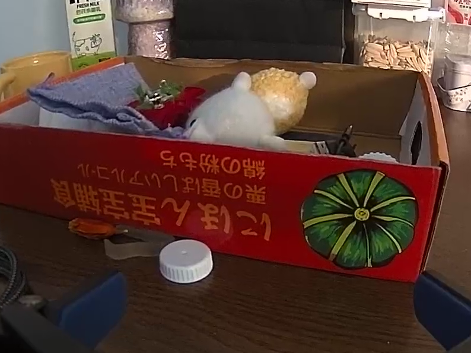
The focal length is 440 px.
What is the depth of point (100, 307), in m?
0.108
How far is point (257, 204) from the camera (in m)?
0.231
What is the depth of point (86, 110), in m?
0.262
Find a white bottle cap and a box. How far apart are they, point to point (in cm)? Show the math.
White bottle cap: at (186, 261), depth ~ 23.2 cm
Box: at (334, 213), depth ~ 22.1 cm
Difference across the image ~ 8.2 cm
Depth difference = 23.2 - 22.1 = 1.1 cm
Distance = sqrt(difference across the image**2 + depth difference**2) = sqrt(8.2**2 + 1.1**2) = 8.3 cm
